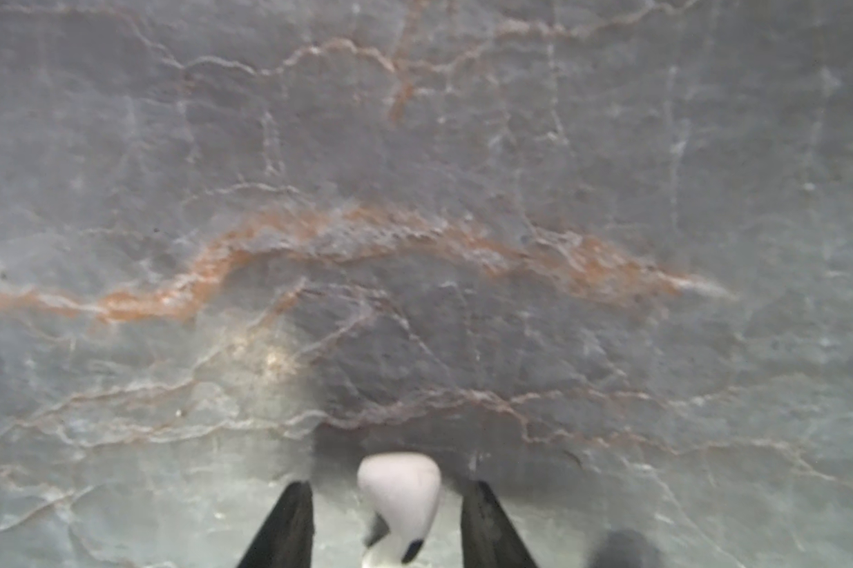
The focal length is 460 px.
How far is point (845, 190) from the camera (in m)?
0.08
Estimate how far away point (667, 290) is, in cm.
8.7
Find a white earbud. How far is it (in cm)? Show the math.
Position in the image: (399, 478)
Endpoints: (397, 452), (404, 567)
Span in pixels = √((404 - 397)² + (567 - 452)²) = 115 px
Physical span ≈ 2.4 cm
Depth = focal length × physical span / span in pixels = 460 × 2.4 / 115 = 9.6 cm
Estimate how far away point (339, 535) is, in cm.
10.6
